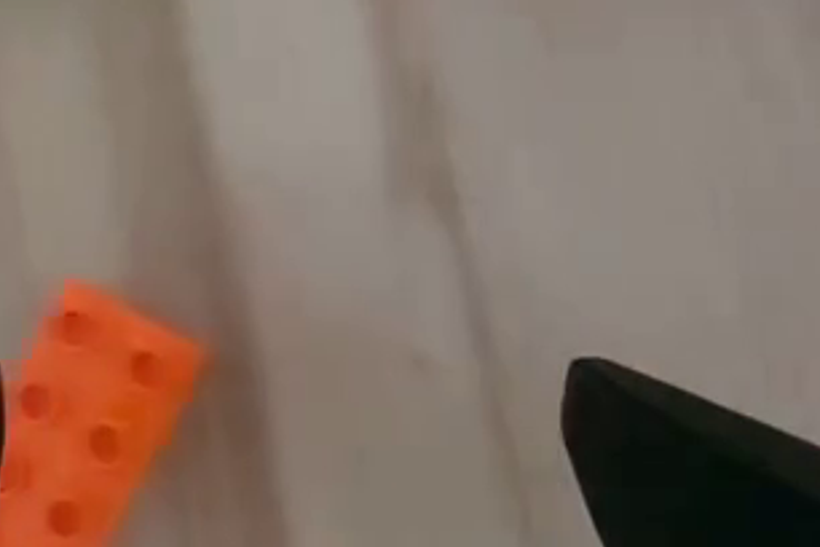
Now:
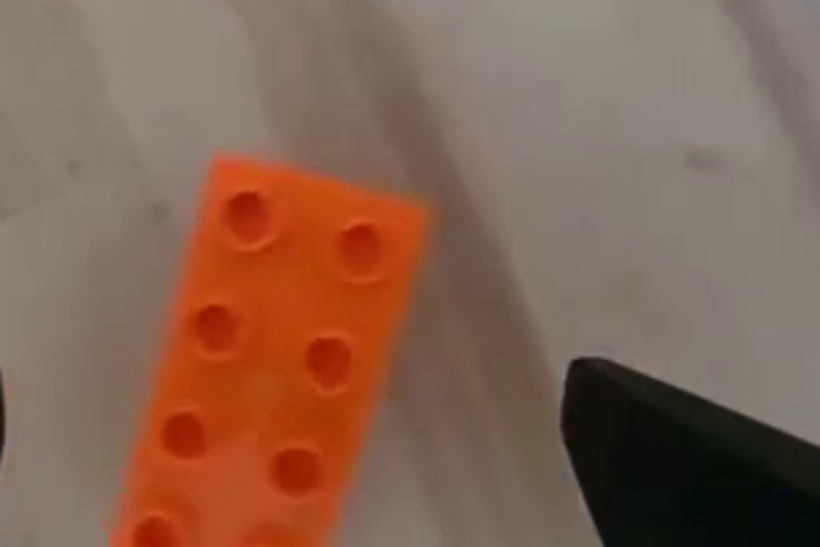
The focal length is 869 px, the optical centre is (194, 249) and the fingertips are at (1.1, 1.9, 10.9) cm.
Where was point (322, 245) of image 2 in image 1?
[119, 359]
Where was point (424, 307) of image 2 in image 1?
[202, 424]
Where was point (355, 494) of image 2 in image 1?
out of view
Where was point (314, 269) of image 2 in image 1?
[110, 374]
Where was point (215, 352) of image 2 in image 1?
[31, 418]
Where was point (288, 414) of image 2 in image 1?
[69, 474]
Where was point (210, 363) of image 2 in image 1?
[26, 425]
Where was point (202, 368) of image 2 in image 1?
[21, 427]
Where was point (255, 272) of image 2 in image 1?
[70, 367]
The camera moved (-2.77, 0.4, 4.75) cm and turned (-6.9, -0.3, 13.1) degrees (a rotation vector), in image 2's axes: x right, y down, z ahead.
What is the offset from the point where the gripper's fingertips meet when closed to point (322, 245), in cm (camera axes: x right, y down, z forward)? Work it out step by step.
Match in image 1: (119, 359)
Lens distortion: small
With the camera's turn undone = (119, 359) rotated by (6.9, 0.3, -13.1) degrees = (139, 268)
Disparity in x = 139 - 322 = -183 px
Pixels from centre = 139 - 194 = -55 px
Depth = (focal length * move right - pixels from centre * move ahead) / disparity = (869 * (-2.77) - (-55) * 4.75) / (-183) = (-2407.13 - (-261.25)) / (-183) = -2145.88 / (-183) = 11.7 cm
Right of the camera = (x - centre x) * depth / focal length = (322 - 194) * 11.7 / 869 = 1.7 cm
Down from the camera = (y - centre y) * depth / focal length = (245 - 249) * 11.7 / 869 = -0.1 cm
Offset = (right, down, depth) - fingertips = (1.7, -0.1, 11.7) - (1.1, 1.9, 10.9) = (0.6, -2.0, 0.8) cm
Is that point where the fingertips would close? maybe
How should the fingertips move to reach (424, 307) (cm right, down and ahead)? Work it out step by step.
Match in image 1: (202, 424)
Lens distortion: small
With the camera's turn undone = (202, 424) rotated by (6.9, 0.3, -13.1) degrees = (233, 311)
Disparity in x = 233 - 424 = -191 px
Pixels from centre = 233 - 194 = 39 px
Depth = (focal length * move right - pixels from centre * move ahead) / disparity = (869 * (-2.77) - 39 * 4.75) / (-191) = (-2407.13 - 185.25) / (-191) = -2592.38 / (-191) = 13.6 cm
Right of the camera = (x - centre x) * depth / focal length = (424 - 194) * 13.6 / 869 = 3.6 cm
Down from the camera = (y - centre y) * depth / focal length = (307 - 249) * 13.6 / 869 = 0.9 cm
Offset = (right, down, depth) - fingertips = (3.6, 0.9, 13.6) - (1.1, 1.9, 10.9) = (2.5, -1.0, 2.7) cm
Is that point where the fingertips would close? no
